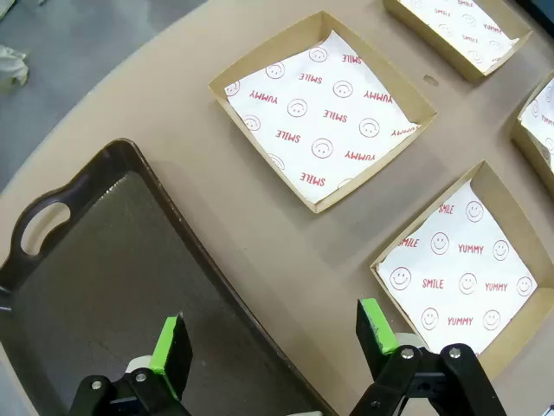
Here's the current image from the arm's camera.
What distance separates pixel (183, 205) from the camera? Use centimeters. Just the number.
=> 26.1
Please tell me the depth of pixel (77, 289) as seen from the camera. Use centimeters. Just the number.
=> 25.7
Estimate how far from the lens pixel (331, 362) is. Use centimeters. Just the number.
=> 22.7
Is pixel (229, 242) more distant from the camera than 50 cm?
=> no
How far from the camera would you say pixel (344, 319) is? Use centimeters. Just the number.
=> 23.2
Estimate depth: pixel (270, 315). Use centimeters. Just the number.
=> 23.9
